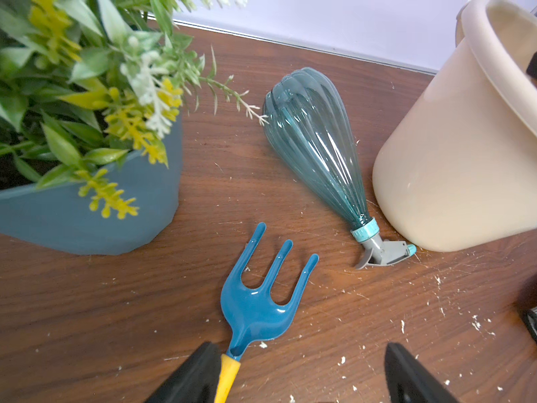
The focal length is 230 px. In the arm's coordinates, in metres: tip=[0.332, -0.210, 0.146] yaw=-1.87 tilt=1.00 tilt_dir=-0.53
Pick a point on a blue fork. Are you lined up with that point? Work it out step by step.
Blue fork: pixel (260, 319)
Where the gripper would land if lowered straight down: (251, 346)
Gap right in the picture ≈ 0.005 m
Gap up in the picture ≈ 0.019 m
Picture right, in the arm's axes = (cos(yaw), sin(yaw)) = (cos(-1.87), sin(-1.87)) = (-0.295, -0.956)
Picture up, in the arm's axes = (-sin(yaw), cos(yaw)) = (0.956, -0.295)
Move = gap right · picture right + gap up · picture up = 0.005 · (-0.295, -0.956) + 0.019 · (0.956, -0.295) = (0.017, -0.010) m
Target = tip + move = (0.332, -0.210) + (0.017, -0.010) = (0.349, -0.220) m
Distance to move = √(0.017² + (-0.010)²) = 0.01972 m
Lined up (within 0.02 m)? 0.01972 < 0.02, so yes
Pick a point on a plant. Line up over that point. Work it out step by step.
Plant: pixel (83, 79)
Where the gripper would land if lowered straight down: (251, 346)
Gap right in the picture ≈ -0.089 m
Gap up in the picture ≈ 0.075 m
Picture right, in the arm's axes = (cos(yaw), sin(yaw)) = (cos(-1.87), sin(-1.87)) = (-0.295, -0.956)
Picture up, in the arm's axes = (-sin(yaw), cos(yaw)) = (0.956, -0.295)
Move = gap right · picture right + gap up · picture up = -0.089 · (-0.295, -0.956) + 0.075 · (0.956, -0.295) = (0.098, 0.063) m
Target = tip + move = (0.332, -0.210) + (0.098, 0.063) = (0.430, -0.147) m
Distance to move = √(0.098² + 0.063²) = 0.117 m
Already lined up (within 0.02 m)? 0.117 ≥ 0.02, so no
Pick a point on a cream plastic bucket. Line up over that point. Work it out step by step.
Cream plastic bucket: pixel (486, 168)
Where the gripper would land if lowered straight down: (251, 346)
Gap right in the picture ≈ 0.154 m
Gap up in the picture ≈ 0.116 m
Picture right, in the arm's axes = (cos(yaw), sin(yaw)) = (cos(-1.87), sin(-1.87)) = (-0.295, -0.956)
Picture up, in the arm's axes = (-sin(yaw), cos(yaw)) = (0.956, -0.295)
Move = gap right · picture right + gap up · picture up = 0.154 · (-0.295, -0.956) + 0.116 · (0.956, -0.295) = (0.065, -0.181) m
Target = tip + move = (0.332, -0.210) + (0.065, -0.181) = (0.397, -0.391) m
Distance to move = √(0.065² + (-0.181)²) = 0.192 m
Already lined up (within 0.02 m)? 0.192 ≥ 0.02, so no
